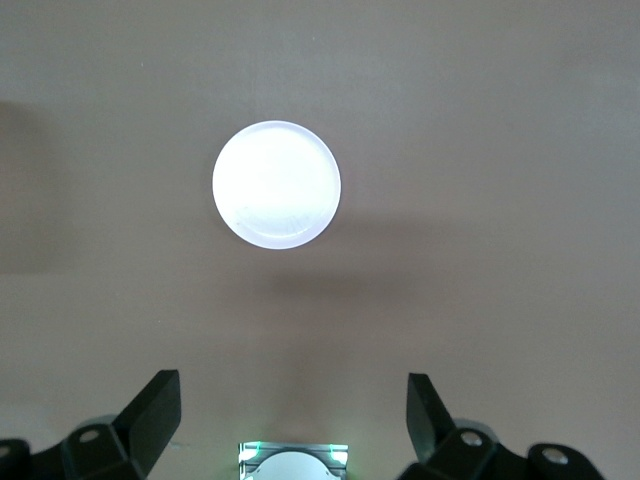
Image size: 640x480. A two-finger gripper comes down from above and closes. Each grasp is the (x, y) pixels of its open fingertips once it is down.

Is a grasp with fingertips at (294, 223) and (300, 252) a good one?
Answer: Yes

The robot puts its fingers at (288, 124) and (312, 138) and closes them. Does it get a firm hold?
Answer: No

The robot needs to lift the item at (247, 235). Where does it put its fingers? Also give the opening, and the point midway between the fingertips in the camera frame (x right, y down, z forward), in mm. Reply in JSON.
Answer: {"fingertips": [[266, 254], [275, 227]], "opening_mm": 45, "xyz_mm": [-78, 0, 591]}

